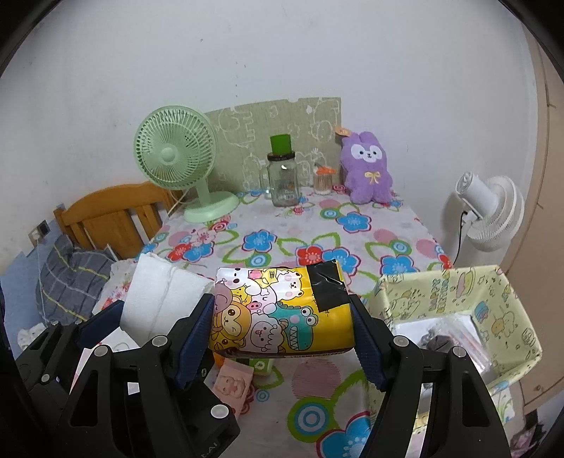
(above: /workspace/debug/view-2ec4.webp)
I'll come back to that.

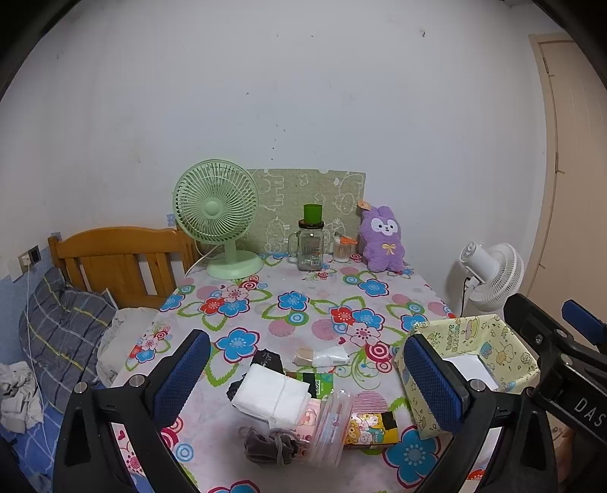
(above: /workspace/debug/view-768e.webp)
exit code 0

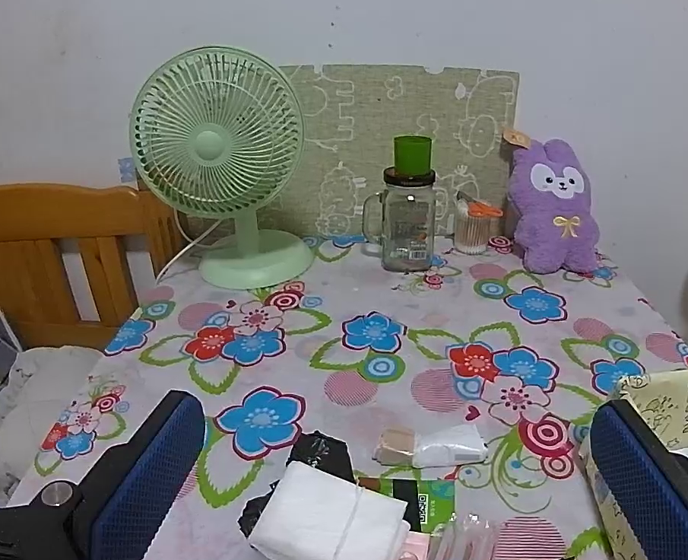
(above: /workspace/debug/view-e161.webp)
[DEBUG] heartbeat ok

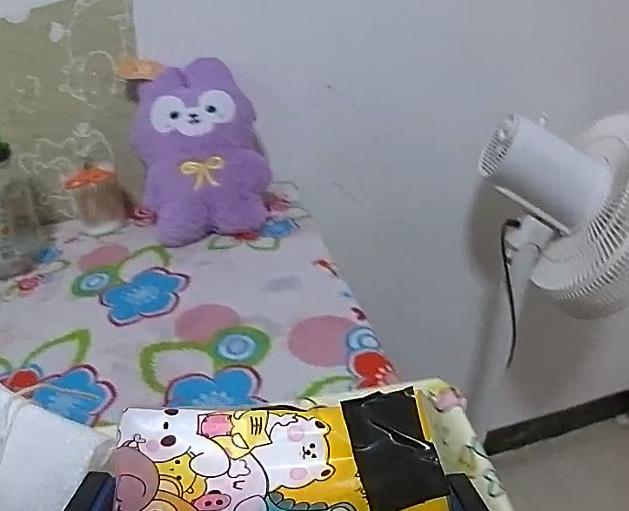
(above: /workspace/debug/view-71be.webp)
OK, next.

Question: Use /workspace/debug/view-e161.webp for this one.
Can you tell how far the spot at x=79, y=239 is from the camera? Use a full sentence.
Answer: The camera's distance to the spot at x=79, y=239 comes out to 31.2 in.

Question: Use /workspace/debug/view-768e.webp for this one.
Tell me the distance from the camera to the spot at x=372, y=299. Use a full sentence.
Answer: The camera is separated from the spot at x=372, y=299 by 21.7 in.

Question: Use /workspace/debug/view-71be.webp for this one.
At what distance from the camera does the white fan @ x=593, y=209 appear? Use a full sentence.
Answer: Looking through the camera, the white fan @ x=593, y=209 is about 23.7 in away.

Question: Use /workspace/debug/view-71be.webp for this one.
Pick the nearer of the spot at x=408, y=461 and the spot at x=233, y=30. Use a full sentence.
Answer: Out of the spot at x=408, y=461 and the spot at x=233, y=30, closest to the camera is the spot at x=408, y=461.

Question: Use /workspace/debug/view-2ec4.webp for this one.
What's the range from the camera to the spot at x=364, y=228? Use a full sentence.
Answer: The distance between the lens and the spot at x=364, y=228 is 17.9 in.

